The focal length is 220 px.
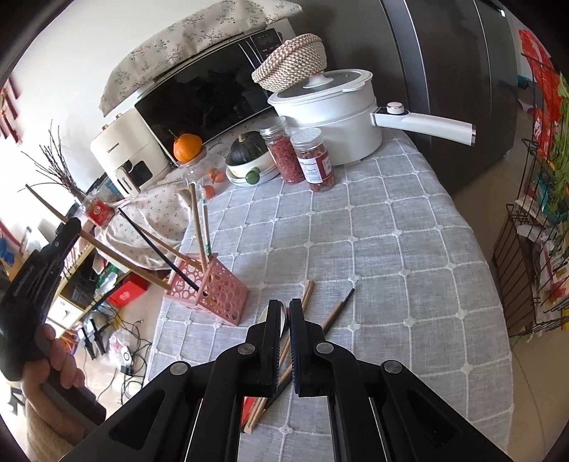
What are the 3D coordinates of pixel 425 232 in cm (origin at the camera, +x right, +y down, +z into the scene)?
(21.0, -2.6, 28.3)

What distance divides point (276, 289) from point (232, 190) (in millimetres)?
337

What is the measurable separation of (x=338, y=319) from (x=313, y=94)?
0.362 metres

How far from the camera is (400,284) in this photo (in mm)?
259

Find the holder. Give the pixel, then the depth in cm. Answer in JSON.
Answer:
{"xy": [221, 291], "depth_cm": 29.1}

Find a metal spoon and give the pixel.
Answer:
[282, 320]

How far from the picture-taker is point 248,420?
0.691 feet

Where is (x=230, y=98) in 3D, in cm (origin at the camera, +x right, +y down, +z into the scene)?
(-15.6, -42.8, 49.7)

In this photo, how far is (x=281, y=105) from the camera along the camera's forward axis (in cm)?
35.5

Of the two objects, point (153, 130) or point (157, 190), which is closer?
point (153, 130)

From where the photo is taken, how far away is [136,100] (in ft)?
1.272

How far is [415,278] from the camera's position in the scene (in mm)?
254

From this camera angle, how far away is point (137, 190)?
0.562 meters

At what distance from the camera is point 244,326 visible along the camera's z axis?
313 mm

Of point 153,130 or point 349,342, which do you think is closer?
point 349,342

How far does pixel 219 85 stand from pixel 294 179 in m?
0.358

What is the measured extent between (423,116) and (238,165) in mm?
417

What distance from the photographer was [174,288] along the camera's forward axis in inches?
11.29
